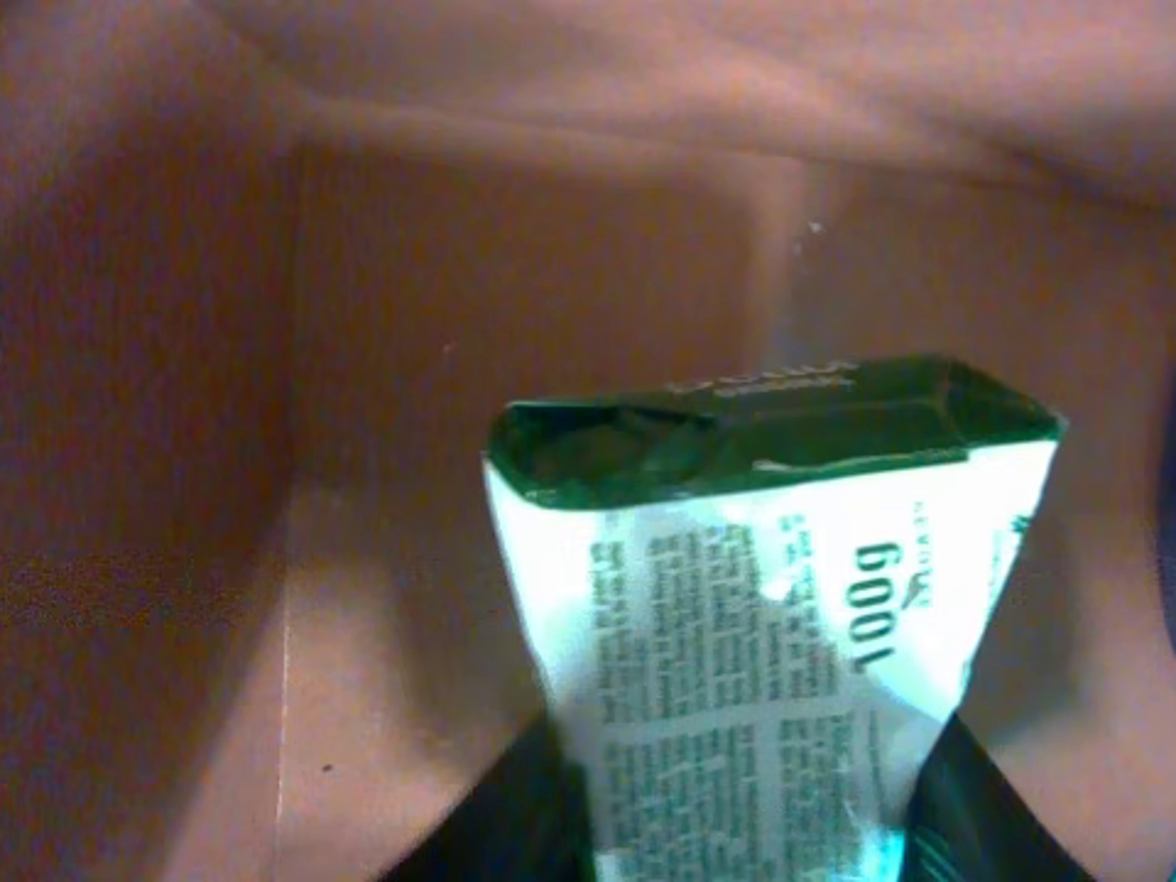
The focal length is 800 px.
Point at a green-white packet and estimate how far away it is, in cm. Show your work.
Position in the image: (758, 525)
Endpoints: (529, 644), (991, 612)
Size in the image = sqrt((991 - 529)^2 + (644 - 612)^2) = 463 px
Actual size: about 4.0 cm
Depth = focal length * actual size / size in the image = 800 * 4.0 / 463 = 6.9 cm
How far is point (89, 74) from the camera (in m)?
0.073
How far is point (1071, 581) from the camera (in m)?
0.134
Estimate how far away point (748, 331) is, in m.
0.123
